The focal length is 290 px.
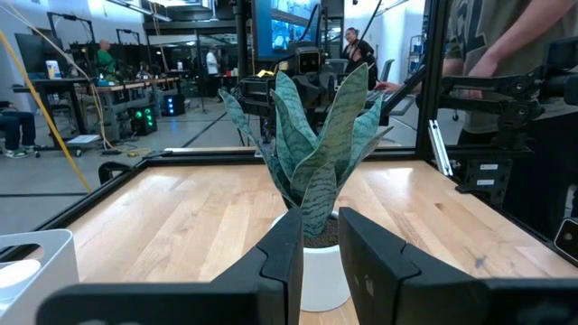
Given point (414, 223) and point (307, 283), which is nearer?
point (307, 283)

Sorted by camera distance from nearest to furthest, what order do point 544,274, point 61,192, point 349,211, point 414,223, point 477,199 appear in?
point 349,211 → point 544,274 → point 414,223 → point 477,199 → point 61,192

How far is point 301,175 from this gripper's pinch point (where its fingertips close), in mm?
149

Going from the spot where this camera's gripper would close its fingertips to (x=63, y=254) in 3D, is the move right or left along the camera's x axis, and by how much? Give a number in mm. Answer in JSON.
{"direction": "left", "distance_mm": 236}

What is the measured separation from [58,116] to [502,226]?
521.0 centimetres

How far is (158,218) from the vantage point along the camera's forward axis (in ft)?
1.640

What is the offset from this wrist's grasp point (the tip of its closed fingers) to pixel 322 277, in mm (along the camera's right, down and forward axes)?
(21, 91, 177)

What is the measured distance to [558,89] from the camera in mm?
657

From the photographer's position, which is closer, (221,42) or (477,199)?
(477,199)

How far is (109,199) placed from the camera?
57.5cm

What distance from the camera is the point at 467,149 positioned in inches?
30.81

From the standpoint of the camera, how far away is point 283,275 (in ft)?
0.196

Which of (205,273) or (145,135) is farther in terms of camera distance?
(145,135)

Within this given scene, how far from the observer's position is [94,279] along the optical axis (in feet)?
1.170

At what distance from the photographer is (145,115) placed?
4691 mm

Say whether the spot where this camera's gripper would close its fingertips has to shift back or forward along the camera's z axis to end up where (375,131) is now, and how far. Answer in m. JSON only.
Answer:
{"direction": "forward", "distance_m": 0.201}

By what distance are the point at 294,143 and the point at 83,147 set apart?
4591 mm

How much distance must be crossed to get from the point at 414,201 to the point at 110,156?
3998 mm

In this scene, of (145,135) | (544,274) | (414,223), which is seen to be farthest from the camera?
(145,135)

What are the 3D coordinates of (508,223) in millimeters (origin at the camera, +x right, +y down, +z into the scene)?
(341, 91, 453)

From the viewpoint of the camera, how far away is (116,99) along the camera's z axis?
4.540 metres

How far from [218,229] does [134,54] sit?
530.8 cm

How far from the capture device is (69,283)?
29.5 cm

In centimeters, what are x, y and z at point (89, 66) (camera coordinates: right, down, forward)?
(-278.6, -137.4, 399.9)

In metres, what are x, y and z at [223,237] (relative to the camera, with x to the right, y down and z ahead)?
(-0.102, 0.109, 0.440)

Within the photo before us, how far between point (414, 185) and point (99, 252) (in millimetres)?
569

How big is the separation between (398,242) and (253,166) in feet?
2.239
